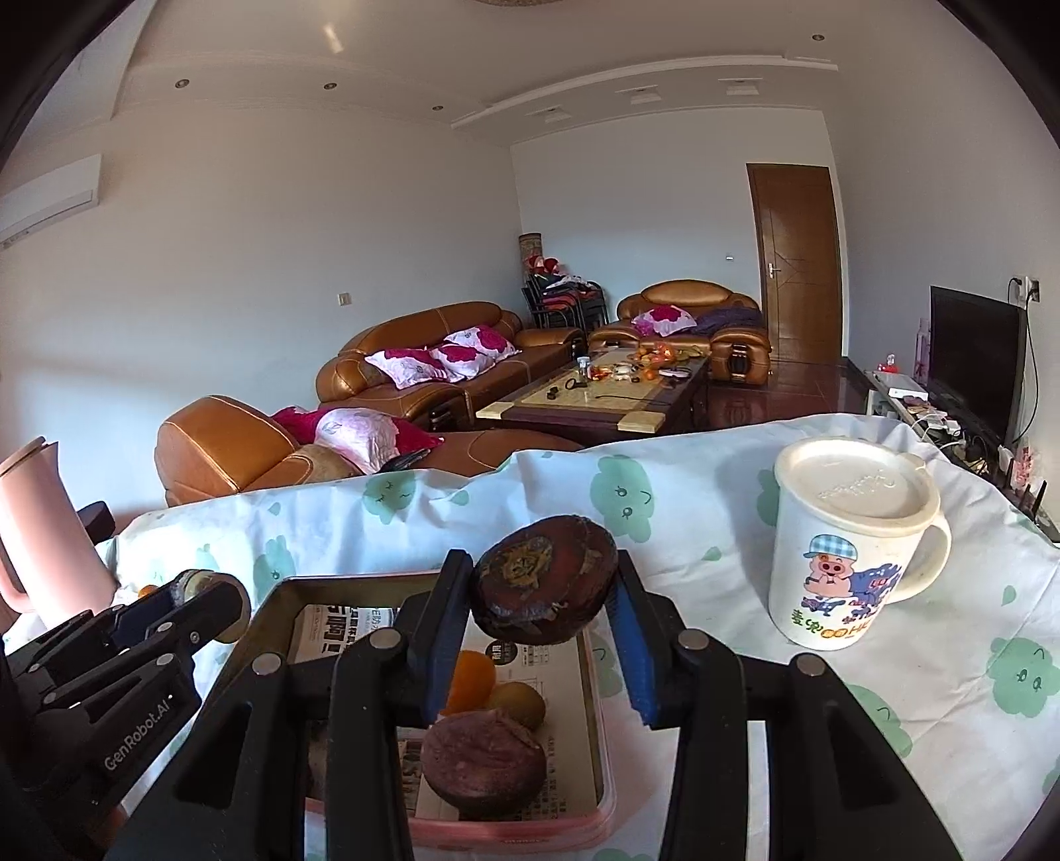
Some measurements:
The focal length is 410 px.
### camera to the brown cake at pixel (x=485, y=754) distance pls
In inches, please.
approximately 5 inches

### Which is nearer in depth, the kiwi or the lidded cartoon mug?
the lidded cartoon mug

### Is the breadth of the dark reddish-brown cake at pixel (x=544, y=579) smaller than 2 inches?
yes

